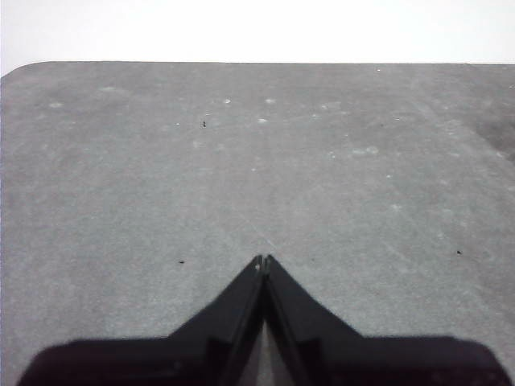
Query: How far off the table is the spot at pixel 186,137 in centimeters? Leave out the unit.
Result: 0.0
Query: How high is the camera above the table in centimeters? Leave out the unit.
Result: 20.3
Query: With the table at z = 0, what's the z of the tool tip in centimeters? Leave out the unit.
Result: 10.4
